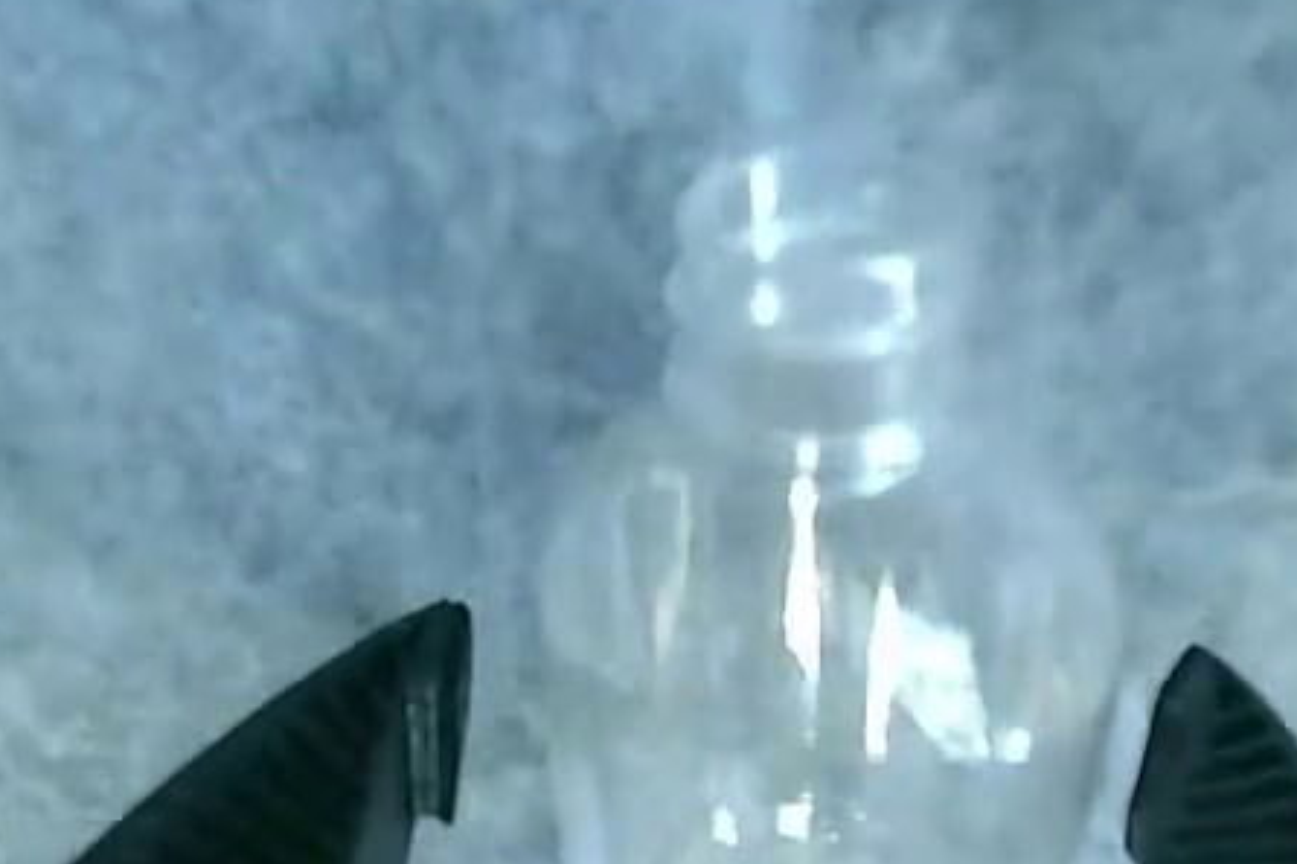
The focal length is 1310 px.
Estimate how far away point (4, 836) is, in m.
0.145
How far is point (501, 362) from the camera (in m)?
0.110
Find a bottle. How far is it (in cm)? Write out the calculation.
Location: (836, 650)
Edge pixels: (545, 618), (1115, 618)
Apparent size = 1115 - 545 = 570 px
True size ~ 5.2 cm
Depth = focal length * true size / apparent size = 1310 * 5.2 / 570 = 12.0 cm
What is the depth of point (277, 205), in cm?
10.4
